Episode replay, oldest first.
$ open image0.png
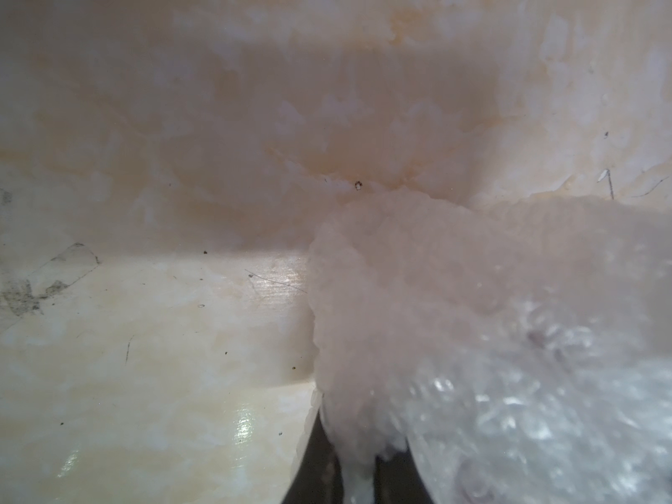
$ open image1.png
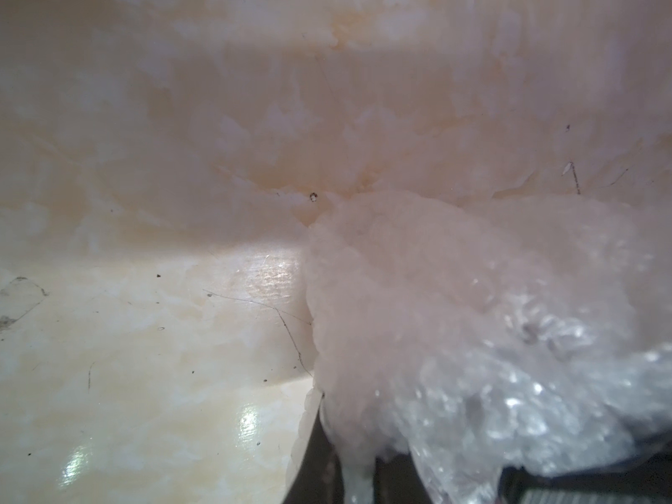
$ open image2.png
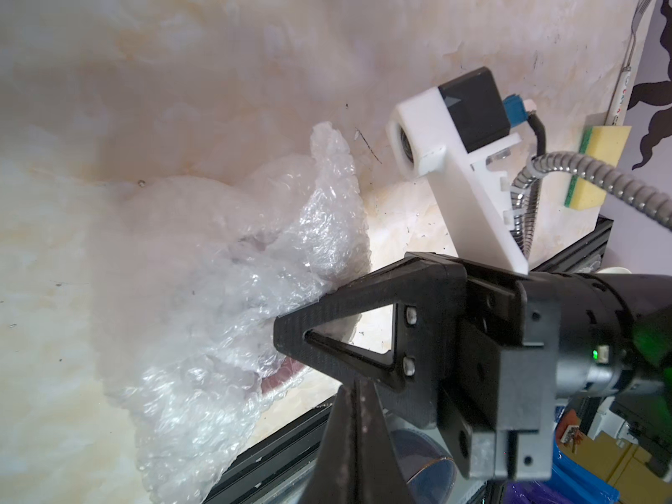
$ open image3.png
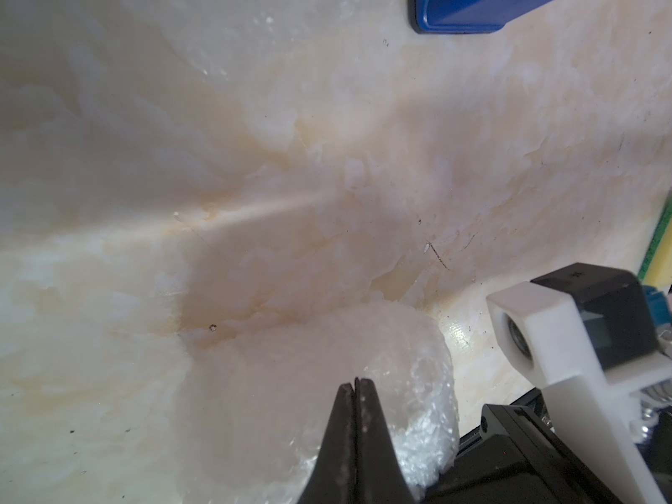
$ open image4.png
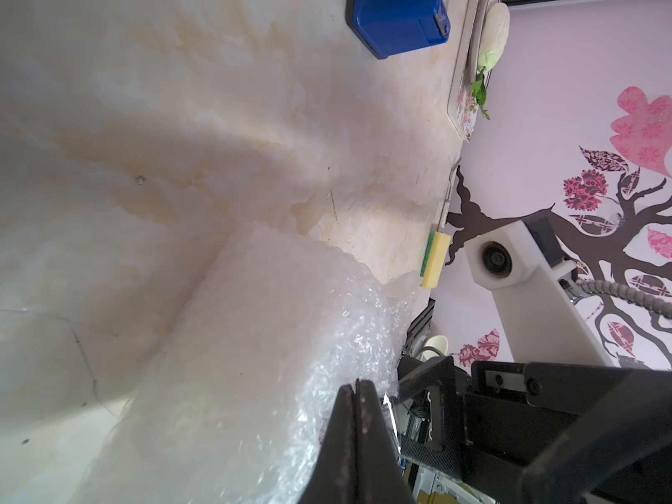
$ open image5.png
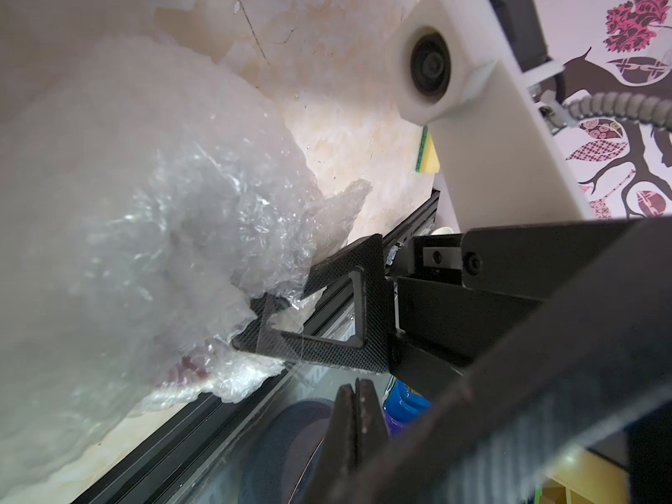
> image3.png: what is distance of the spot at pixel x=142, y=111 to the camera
4.4 in
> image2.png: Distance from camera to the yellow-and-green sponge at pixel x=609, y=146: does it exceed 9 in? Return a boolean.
true
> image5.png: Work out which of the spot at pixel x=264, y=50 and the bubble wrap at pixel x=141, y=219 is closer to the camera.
the bubble wrap at pixel x=141, y=219
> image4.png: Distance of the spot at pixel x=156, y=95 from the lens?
4.7 in
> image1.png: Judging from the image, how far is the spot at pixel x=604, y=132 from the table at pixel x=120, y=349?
10.5 in
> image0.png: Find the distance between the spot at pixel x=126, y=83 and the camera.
4.1 in
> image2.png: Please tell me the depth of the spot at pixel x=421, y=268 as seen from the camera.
4.7 in
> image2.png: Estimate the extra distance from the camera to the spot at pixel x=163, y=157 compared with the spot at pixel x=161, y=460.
1.6 in
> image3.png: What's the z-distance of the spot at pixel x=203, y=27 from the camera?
4.4 in
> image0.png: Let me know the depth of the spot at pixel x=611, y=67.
5.0 in
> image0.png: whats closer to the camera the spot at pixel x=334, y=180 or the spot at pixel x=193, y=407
the spot at pixel x=334, y=180
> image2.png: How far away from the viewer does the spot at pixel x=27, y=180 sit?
5.5 in
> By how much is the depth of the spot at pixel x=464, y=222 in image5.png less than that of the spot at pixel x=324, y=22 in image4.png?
2.7 in
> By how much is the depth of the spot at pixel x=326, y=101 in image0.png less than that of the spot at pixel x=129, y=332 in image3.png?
1.0 in
